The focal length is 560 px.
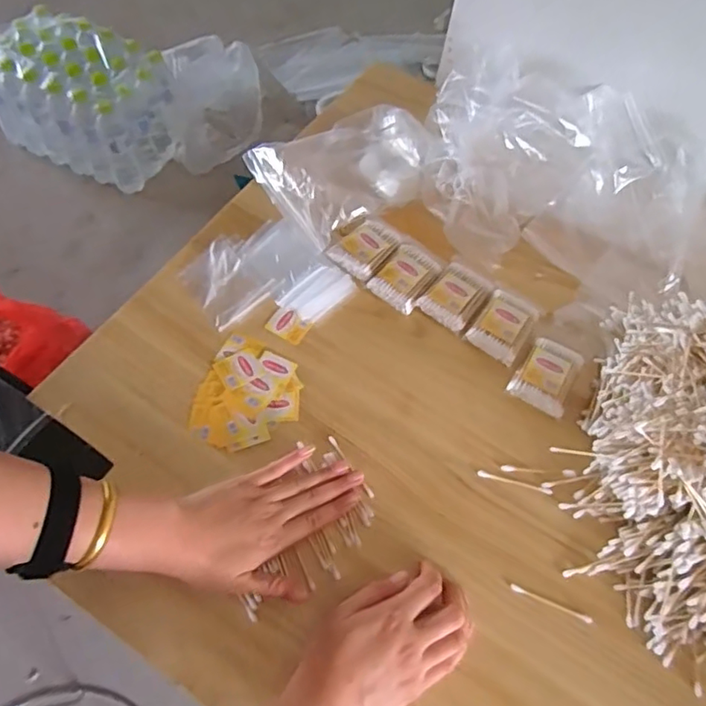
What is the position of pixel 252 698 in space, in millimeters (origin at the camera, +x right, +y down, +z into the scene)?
(-80, 274, 446)

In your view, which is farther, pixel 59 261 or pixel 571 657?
pixel 59 261

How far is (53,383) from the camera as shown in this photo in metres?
0.573

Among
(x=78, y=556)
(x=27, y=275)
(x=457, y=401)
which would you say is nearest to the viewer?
(x=78, y=556)

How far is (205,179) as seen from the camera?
1445 mm

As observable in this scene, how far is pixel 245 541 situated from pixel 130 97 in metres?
1.134

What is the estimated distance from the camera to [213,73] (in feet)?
4.597

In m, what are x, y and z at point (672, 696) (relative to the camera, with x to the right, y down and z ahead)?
(0.268, 0.288, 0.470)

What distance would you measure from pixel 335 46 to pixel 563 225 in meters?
1.368

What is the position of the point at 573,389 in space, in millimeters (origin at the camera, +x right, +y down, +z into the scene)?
(232, 39, 589)

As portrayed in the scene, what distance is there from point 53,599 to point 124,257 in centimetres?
73.7

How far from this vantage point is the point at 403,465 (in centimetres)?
55.0

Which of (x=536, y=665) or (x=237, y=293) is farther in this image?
(x=237, y=293)

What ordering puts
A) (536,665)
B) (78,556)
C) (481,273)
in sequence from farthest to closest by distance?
(481,273)
(536,665)
(78,556)

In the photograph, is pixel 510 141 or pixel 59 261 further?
pixel 59 261

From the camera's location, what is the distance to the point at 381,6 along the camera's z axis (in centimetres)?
204.9

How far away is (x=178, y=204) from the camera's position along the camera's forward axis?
1411 millimetres

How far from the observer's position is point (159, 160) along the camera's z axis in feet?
4.681

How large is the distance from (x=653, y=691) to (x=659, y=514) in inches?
5.68

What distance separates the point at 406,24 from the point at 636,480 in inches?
80.34

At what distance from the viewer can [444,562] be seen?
507 mm

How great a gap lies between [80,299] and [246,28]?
107.3 centimetres

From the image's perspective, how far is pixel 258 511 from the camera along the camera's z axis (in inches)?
19.08
